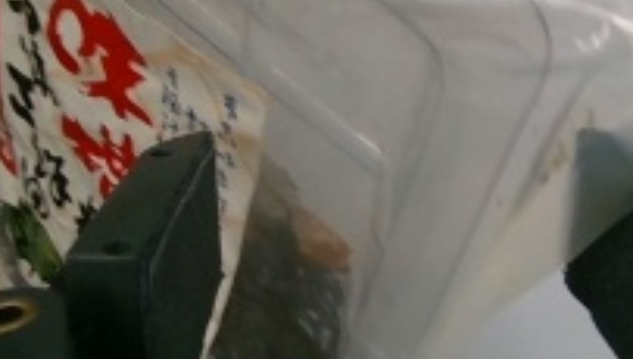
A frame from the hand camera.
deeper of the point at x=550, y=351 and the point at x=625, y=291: point at x=550, y=351
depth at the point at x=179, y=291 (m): 0.086
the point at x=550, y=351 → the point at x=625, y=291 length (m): 0.174
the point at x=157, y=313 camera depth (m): 0.077
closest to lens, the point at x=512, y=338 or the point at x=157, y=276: point at x=157, y=276
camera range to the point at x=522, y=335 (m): 0.257
